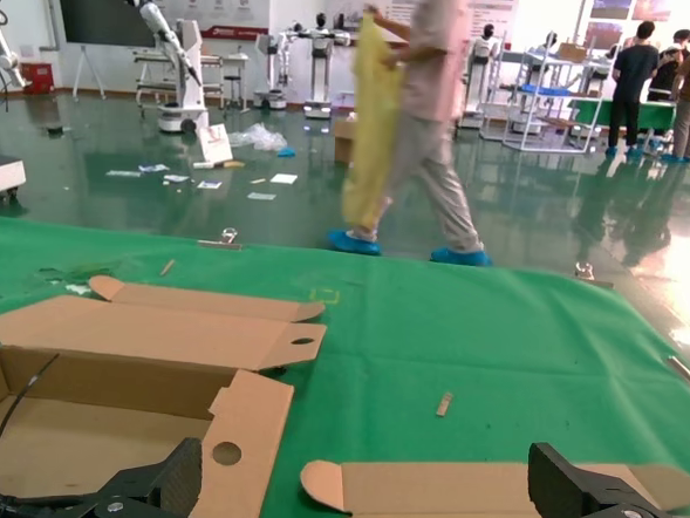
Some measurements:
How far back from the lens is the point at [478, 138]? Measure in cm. 534.0 cm.
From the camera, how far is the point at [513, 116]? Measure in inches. 205.9 in.
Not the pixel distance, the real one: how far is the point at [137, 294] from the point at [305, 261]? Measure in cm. 25.2 cm.
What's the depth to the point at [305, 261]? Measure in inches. 28.7 in.
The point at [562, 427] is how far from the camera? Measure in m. 0.432 m.
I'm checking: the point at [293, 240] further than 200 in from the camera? No.
